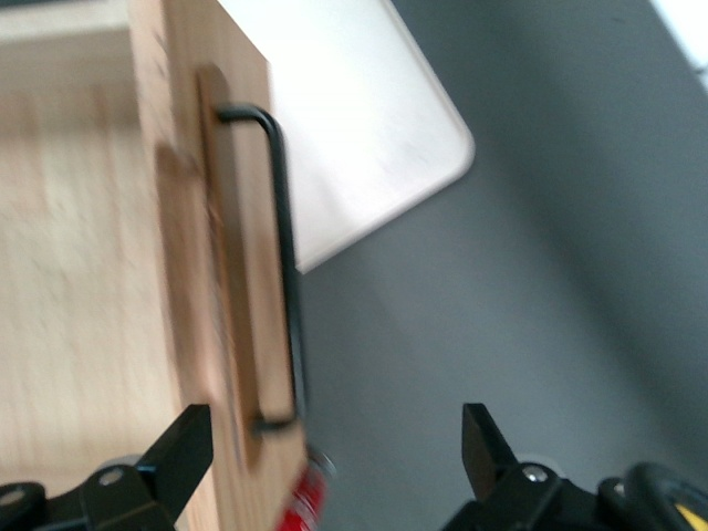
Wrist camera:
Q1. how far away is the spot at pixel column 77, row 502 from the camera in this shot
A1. 9.5 cm

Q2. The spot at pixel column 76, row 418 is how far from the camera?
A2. 28.9 cm

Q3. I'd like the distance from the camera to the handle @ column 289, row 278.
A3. 21.6 cm

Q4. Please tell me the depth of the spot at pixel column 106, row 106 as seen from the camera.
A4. 25.7 cm

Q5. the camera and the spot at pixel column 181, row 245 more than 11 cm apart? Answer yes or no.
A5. yes

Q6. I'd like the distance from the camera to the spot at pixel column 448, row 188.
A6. 45.4 cm

